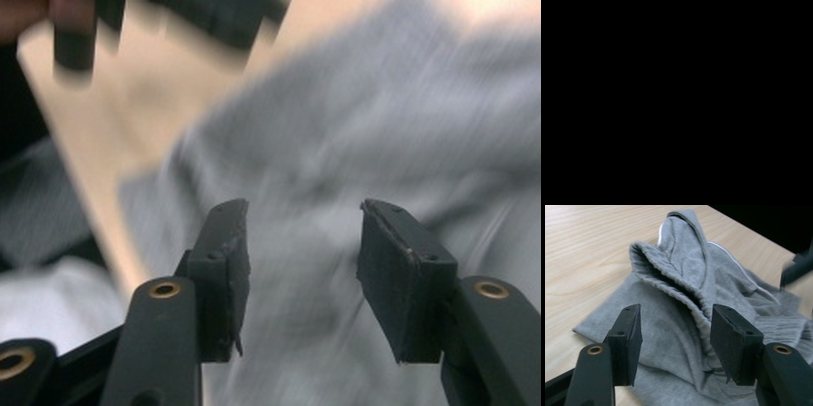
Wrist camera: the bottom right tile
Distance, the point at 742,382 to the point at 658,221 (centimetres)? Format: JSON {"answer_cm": 32.3}
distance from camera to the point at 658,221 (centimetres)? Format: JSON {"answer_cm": 33.2}
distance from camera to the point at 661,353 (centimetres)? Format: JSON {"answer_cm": 16.3}
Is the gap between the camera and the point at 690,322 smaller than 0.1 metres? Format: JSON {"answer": false}
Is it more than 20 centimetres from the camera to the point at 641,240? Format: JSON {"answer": true}
